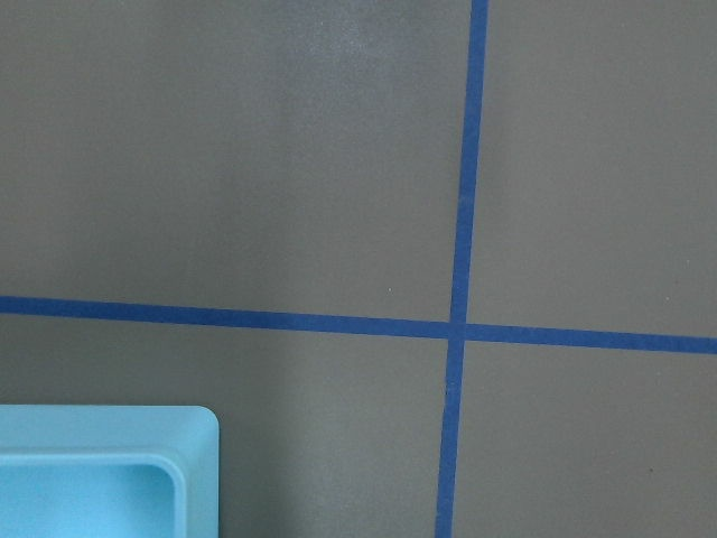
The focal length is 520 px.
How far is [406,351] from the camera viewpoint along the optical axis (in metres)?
0.308

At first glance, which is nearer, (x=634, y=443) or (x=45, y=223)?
(x=45, y=223)

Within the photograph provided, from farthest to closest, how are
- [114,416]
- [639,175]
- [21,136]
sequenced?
[639,175], [21,136], [114,416]

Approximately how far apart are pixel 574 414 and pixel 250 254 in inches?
8.56

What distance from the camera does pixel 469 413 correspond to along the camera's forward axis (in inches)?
12.24

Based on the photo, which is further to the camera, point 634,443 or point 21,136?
point 634,443

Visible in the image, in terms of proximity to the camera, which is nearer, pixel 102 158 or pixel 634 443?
pixel 102 158

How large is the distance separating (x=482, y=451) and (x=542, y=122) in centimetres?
20.1

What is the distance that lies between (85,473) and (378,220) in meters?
0.221

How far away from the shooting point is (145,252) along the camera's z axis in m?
0.298

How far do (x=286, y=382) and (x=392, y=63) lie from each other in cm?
19.8

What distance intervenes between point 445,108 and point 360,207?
0.078m

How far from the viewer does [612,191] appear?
0.313 metres

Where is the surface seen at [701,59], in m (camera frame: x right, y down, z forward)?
(0.210, -0.127, 0.314)

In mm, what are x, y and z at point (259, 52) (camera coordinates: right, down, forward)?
(-58, -125, 300)

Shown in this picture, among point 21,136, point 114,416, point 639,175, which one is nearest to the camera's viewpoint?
point 114,416

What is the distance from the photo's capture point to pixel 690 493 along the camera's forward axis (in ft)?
1.048

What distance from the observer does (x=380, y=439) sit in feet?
1.011

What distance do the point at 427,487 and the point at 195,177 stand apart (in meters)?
0.229

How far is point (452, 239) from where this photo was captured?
308mm

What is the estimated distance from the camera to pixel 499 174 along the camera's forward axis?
30.9cm

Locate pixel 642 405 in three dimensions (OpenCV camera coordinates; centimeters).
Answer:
(17.4, 8.5, 31.7)

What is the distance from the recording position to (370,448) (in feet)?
1.011
